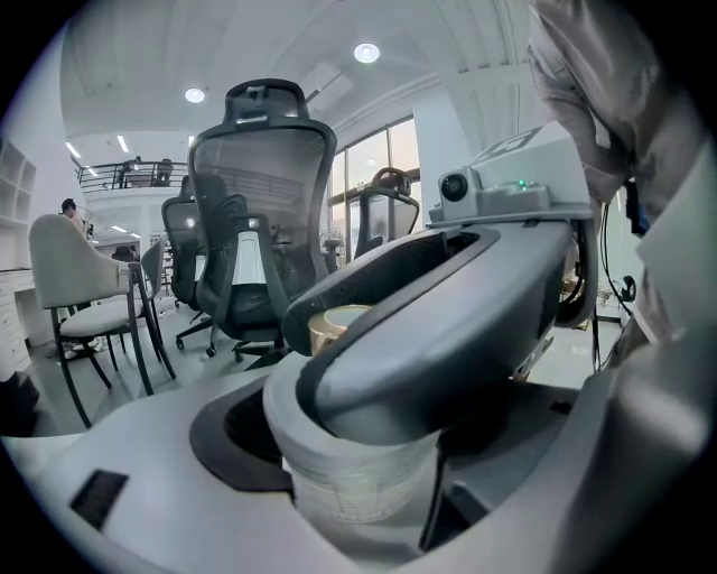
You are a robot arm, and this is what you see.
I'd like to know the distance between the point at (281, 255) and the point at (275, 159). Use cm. 31
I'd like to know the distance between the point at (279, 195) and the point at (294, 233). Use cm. 13
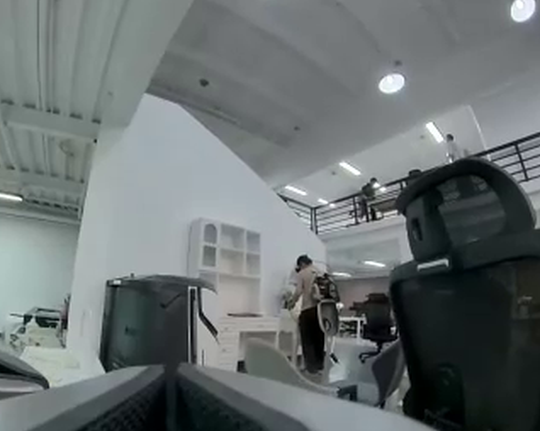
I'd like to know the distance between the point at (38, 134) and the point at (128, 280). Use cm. 220
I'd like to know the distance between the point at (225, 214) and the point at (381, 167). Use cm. 445
